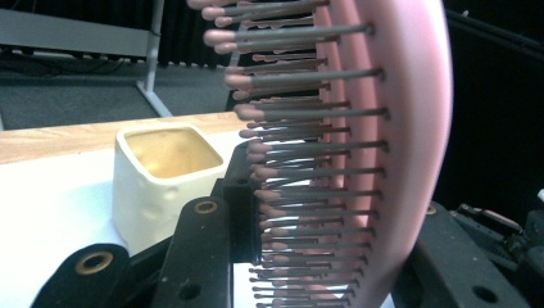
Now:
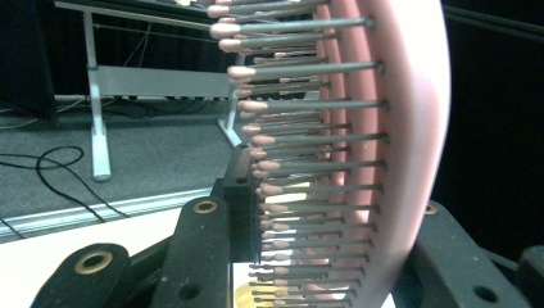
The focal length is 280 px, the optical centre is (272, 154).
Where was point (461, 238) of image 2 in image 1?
on the gripper
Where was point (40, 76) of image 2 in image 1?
out of view
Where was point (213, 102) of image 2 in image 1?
[130, 63]
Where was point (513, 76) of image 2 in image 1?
hidden
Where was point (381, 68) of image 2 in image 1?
on the gripper
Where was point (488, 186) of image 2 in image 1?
hidden
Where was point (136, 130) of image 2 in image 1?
[36, 88]
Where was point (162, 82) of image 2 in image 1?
[65, 34]
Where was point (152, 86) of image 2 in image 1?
[51, 37]
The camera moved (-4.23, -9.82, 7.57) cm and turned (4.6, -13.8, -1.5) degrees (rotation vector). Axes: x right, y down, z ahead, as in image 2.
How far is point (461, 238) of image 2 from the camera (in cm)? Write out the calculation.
In image 1: it moves with the camera, so can't triangulate
Estimated depth ≈ 6.5 cm
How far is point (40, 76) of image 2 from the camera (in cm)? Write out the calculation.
In image 1: out of view, so can't triangulate
Estimated depth ≈ 118.5 cm
